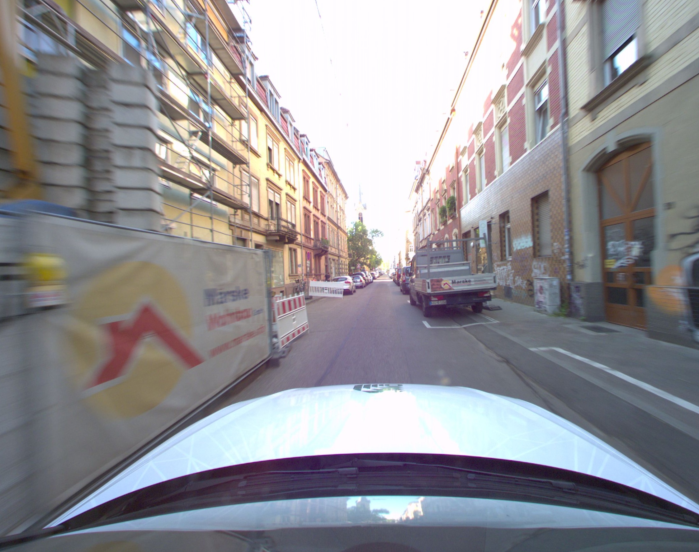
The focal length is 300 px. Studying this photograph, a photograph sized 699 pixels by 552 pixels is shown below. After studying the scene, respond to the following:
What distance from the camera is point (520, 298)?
1095 cm

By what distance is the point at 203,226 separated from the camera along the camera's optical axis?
10361mm

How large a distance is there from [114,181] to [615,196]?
9.51 meters

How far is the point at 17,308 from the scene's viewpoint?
1.90 meters

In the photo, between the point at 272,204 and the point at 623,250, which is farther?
the point at 272,204

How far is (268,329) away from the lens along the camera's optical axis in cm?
526

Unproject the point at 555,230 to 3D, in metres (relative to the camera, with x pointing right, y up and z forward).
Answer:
(6.03, 1.33, 8.33)

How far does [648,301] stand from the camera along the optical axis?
5197 mm

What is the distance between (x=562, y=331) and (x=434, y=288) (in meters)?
3.43

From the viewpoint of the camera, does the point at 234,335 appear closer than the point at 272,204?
Yes

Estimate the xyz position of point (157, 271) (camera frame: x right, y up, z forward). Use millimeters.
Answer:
(-1731, 43, 2901)

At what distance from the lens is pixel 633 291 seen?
5990 mm

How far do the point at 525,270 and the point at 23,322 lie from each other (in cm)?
1180

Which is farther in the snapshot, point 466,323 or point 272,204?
point 272,204

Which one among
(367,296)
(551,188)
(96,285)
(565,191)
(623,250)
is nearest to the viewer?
(96,285)

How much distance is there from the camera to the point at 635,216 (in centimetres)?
581

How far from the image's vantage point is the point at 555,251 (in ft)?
27.6

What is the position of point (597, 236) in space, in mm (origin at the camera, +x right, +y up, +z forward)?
(6100, 946, 6908)

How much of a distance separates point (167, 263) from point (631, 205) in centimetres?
984

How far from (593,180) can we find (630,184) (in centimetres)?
100

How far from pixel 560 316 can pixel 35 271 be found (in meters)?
9.41

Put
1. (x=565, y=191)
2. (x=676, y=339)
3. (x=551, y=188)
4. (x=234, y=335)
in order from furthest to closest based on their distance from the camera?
(x=551, y=188)
(x=565, y=191)
(x=676, y=339)
(x=234, y=335)

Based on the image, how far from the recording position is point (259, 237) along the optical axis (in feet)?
56.3
